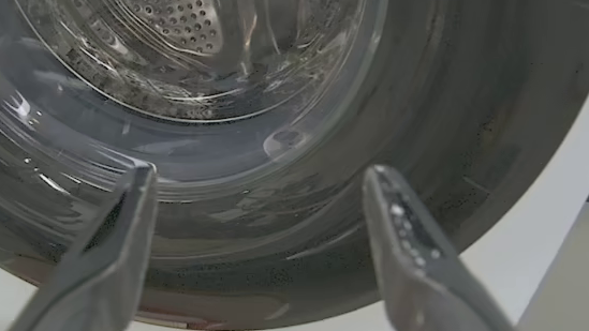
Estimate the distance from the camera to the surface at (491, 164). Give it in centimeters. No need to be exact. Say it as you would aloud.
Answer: Twenty-eight centimetres
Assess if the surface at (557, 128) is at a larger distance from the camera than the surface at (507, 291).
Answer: No
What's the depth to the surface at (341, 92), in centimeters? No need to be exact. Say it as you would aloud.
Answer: Thirty-two centimetres
